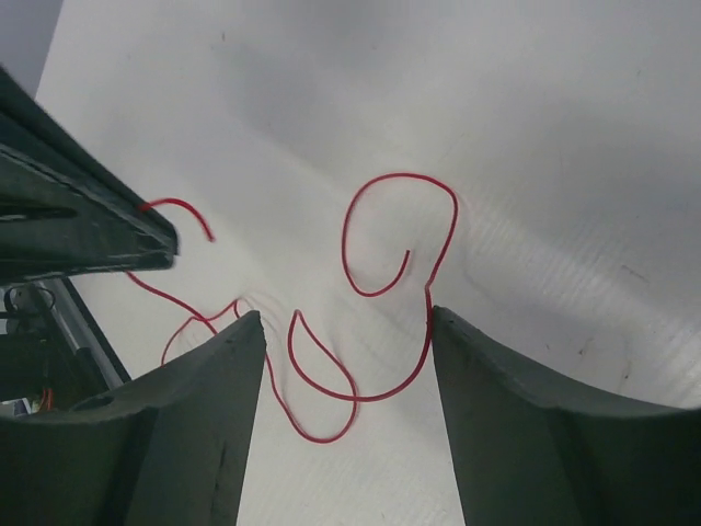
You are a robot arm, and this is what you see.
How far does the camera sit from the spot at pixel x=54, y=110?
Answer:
Approx. 46.1 cm
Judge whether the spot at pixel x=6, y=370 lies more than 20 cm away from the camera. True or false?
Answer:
True
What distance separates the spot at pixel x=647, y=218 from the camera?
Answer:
Approx. 16.1 cm
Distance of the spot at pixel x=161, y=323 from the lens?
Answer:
Approx. 33.0 cm
